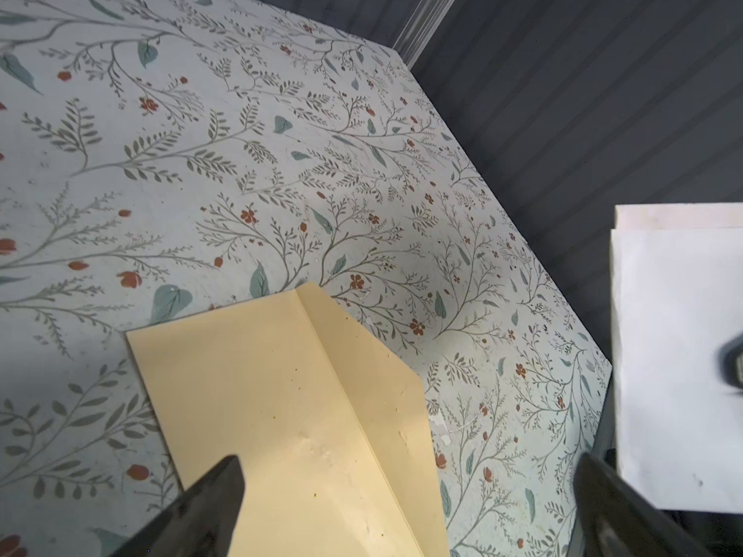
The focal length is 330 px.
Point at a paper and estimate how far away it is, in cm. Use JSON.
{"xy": [716, 450], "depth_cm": 15.1}
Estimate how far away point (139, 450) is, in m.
0.173
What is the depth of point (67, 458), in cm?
15.6
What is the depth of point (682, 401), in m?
0.153
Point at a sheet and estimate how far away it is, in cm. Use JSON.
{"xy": [188, 152], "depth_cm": 27.2}
